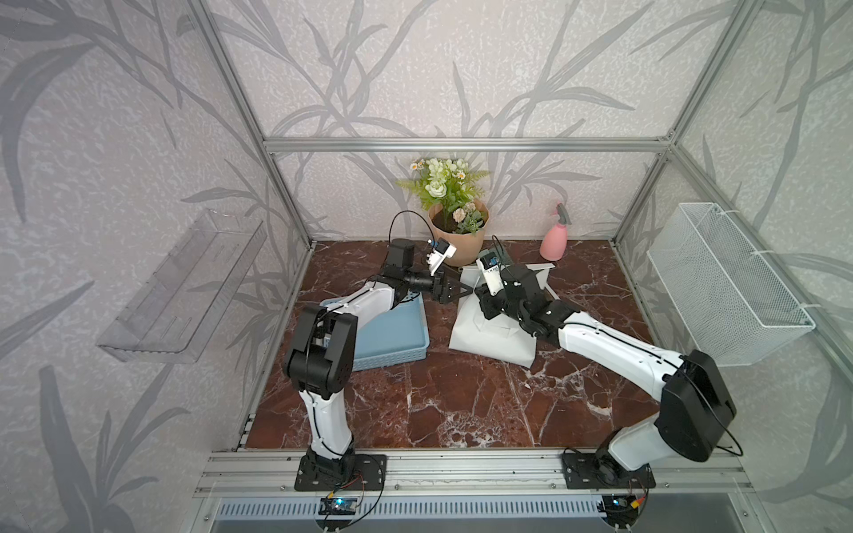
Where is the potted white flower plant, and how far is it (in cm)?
(450, 189), 94.3 cm
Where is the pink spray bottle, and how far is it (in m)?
(553, 248), 1.146 m
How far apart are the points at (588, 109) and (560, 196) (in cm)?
30.0
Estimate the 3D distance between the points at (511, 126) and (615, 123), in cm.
29.8
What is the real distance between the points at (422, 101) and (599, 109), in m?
0.494
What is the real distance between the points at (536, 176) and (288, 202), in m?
0.834
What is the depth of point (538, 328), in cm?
60.4
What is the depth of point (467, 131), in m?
0.959
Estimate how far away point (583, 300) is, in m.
1.063
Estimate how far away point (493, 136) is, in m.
0.970
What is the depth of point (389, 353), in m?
0.862
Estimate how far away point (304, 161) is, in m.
1.022
